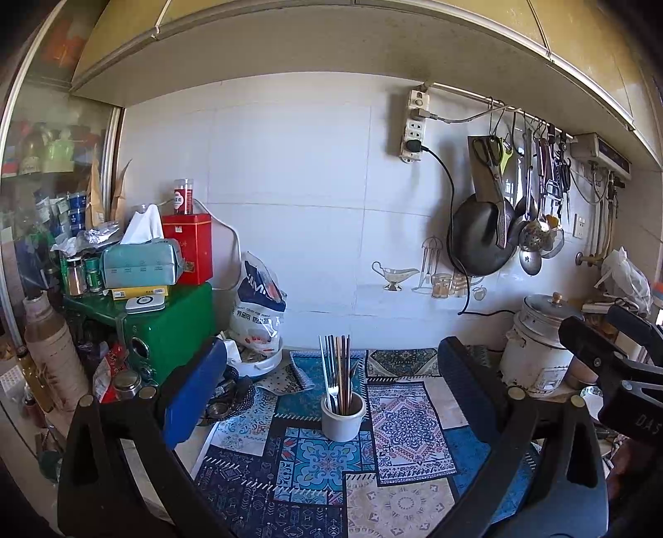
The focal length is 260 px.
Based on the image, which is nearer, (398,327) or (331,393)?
(331,393)

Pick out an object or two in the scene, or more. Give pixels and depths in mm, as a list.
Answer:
- plastic bag (259, 306): 600 mm
- patterned mat (410, 431): 482 mm
- grey-white cup (343, 418): 428 mm
- fork (334, 390): 495 mm
- green box (174, 323): 477 mm

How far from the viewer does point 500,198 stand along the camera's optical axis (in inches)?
20.35

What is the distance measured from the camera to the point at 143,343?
1.279 feet

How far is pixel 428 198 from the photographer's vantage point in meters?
0.623

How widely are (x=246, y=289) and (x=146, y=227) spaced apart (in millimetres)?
303

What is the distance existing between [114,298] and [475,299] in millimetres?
994

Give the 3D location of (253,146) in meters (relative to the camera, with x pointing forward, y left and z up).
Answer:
(0.608, 0.211, 0.323)

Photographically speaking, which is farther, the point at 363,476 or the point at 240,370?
the point at 240,370

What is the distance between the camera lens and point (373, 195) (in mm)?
630

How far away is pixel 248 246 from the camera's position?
677mm

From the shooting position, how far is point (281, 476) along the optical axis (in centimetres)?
35.2

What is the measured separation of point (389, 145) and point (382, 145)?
17 mm

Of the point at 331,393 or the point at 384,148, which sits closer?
the point at 331,393

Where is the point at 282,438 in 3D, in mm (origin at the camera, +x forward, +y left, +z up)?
(453, 107, -371)

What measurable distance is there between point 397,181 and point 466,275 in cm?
32.5

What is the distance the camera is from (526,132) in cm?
47.4

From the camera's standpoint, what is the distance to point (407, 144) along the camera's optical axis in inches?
21.85
